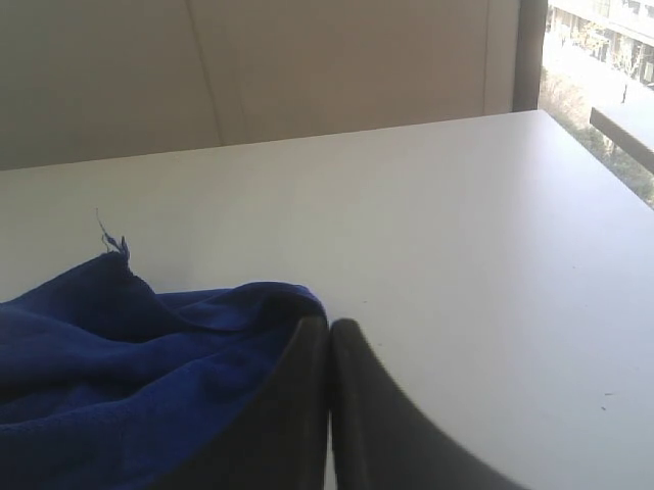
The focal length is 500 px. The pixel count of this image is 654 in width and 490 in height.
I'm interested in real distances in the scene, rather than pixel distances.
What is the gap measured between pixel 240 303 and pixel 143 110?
0.593 meters

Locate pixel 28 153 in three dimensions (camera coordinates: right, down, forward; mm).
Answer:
(-518, -123, 885)

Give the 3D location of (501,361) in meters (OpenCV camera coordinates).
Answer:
(0.117, 0.092, 0.338)

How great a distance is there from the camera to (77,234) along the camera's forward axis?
572 millimetres

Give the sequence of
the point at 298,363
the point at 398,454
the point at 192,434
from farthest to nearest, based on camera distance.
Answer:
the point at 192,434 > the point at 298,363 > the point at 398,454

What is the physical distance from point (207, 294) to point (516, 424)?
240 millimetres

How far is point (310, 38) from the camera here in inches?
31.80

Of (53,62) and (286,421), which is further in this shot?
(53,62)

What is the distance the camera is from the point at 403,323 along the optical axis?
38.1cm

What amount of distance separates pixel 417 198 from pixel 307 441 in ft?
1.608

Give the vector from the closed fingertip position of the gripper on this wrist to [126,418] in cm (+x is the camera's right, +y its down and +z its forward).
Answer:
(-11.3, 7.4, 16.3)

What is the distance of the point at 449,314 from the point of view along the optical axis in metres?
0.383

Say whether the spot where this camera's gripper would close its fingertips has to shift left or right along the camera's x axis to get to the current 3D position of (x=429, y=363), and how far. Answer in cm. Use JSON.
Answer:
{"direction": "right", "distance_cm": 6.9}

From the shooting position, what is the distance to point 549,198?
51.0 centimetres

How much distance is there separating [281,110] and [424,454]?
832 millimetres

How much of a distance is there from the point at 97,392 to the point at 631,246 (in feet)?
1.395

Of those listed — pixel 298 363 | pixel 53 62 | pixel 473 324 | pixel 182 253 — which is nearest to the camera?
pixel 298 363

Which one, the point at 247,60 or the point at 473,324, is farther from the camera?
the point at 247,60

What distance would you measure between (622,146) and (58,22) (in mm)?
831

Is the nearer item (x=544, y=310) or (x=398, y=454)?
(x=398, y=454)

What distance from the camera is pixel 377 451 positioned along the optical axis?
67mm

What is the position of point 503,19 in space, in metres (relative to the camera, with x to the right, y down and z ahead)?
(0.288, -0.332, 0.825)

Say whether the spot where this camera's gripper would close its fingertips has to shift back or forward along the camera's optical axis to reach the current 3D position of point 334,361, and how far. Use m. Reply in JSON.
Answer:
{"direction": "back", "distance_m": 0.024}

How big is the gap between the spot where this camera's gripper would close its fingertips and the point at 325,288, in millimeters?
310

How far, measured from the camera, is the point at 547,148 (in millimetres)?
609

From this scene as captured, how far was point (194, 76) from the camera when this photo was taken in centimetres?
82.6

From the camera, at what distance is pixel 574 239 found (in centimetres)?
44.6
